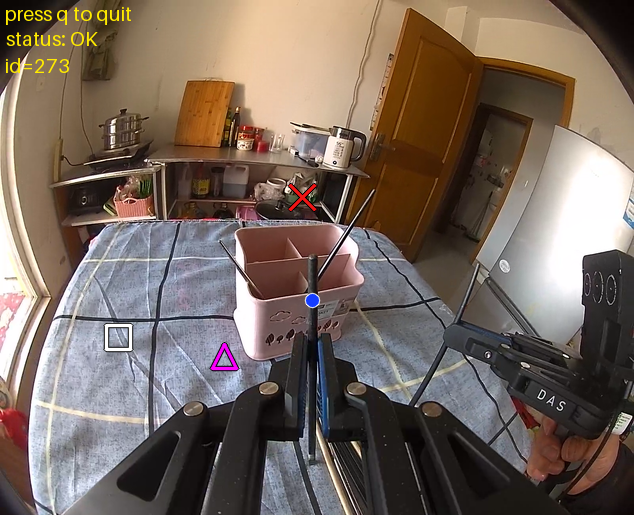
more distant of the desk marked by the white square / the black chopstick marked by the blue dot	The desk.
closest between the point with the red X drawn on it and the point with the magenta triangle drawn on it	The point with the magenta triangle drawn on it.
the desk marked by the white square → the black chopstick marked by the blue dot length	314 millimetres.
